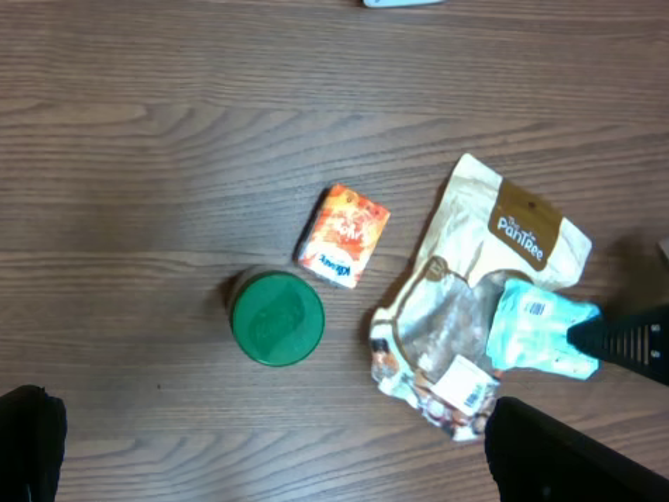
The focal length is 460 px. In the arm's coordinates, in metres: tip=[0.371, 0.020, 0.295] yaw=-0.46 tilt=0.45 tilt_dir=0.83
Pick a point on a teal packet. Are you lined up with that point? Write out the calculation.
Teal packet: pixel (537, 315)
Spot straight below the gripper: (222, 284)
Error right in the picture ≈ 0.280 m
Error up in the picture ≈ -0.025 m
Picture right, in the arm's axes = (cos(yaw), sin(yaw)) = (cos(-0.46), sin(-0.46)) = (0.896, -0.444)
Picture up, in the arm's axes = (-sin(yaw), cos(yaw)) = (0.444, 0.896)
Move = error right × picture right + error up × picture up = 0.280 × (0.896, -0.444) + (-0.025) × (0.444, 0.896) = (0.240, -0.147) m
Target = tip + move = (0.371, 0.020) + (0.240, -0.147) = (0.611, -0.127) m
Length of the move = √(0.240² + (-0.147)²) = 0.281 m
Lined up (within 0.02 m)? 0.281 ≥ 0.02, so no
